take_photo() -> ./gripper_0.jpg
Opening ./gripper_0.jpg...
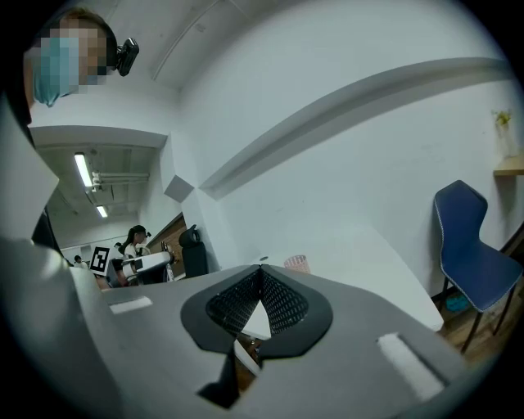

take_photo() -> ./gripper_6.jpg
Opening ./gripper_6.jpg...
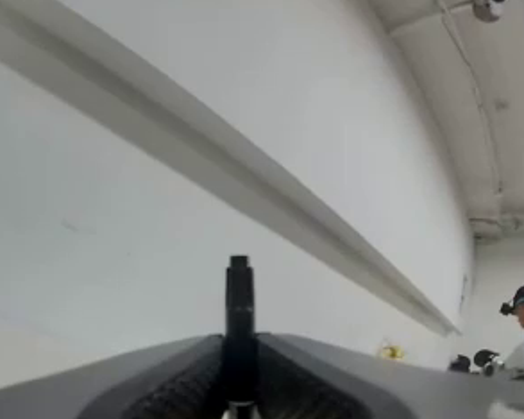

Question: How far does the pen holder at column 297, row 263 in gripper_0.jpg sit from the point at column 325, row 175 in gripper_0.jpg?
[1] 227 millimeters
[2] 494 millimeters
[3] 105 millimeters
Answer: 2

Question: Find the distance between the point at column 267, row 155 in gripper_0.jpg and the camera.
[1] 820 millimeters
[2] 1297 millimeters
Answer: 1

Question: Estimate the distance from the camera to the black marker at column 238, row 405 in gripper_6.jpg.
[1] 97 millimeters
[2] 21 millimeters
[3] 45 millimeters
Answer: 1

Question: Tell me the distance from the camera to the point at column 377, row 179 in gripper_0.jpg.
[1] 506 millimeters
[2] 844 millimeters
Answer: 1

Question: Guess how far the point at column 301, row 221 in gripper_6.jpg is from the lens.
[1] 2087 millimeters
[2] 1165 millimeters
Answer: 2

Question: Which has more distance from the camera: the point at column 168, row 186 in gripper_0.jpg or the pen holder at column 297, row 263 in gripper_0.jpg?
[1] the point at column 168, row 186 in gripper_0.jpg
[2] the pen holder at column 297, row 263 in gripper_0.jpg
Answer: 1

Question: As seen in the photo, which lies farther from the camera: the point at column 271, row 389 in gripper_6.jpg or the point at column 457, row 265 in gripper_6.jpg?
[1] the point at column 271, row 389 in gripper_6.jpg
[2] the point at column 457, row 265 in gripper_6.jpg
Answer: 2

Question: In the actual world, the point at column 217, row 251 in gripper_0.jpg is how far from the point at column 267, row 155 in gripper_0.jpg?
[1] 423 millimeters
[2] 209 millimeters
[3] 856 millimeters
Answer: 3

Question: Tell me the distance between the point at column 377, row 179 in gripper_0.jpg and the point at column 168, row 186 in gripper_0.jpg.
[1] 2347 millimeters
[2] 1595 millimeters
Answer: 2

